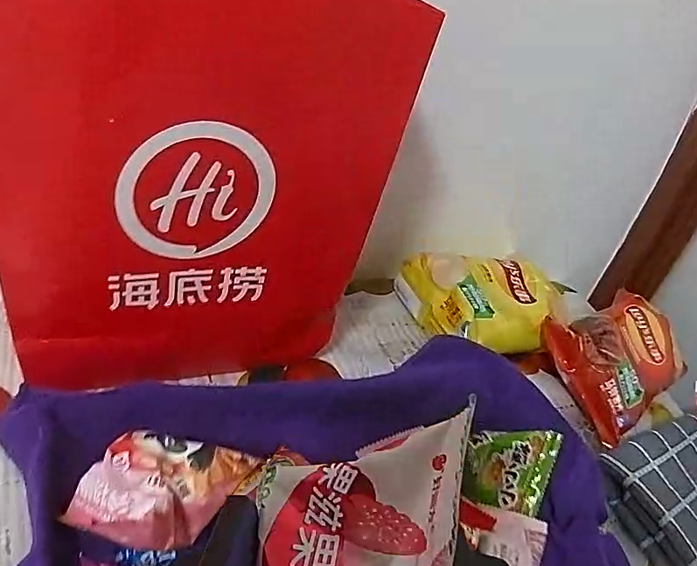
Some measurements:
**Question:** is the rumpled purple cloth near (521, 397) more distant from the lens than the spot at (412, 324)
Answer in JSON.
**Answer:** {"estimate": false}

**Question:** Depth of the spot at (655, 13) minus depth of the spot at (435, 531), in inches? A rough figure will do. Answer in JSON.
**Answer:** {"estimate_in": 14}

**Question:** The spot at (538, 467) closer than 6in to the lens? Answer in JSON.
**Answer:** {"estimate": false}

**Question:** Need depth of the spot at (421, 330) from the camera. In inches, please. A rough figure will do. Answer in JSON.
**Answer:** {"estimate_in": 19}

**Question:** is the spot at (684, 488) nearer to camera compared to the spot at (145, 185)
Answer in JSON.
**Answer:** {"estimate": false}

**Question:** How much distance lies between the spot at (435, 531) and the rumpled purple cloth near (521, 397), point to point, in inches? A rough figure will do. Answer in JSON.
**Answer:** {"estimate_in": 12}

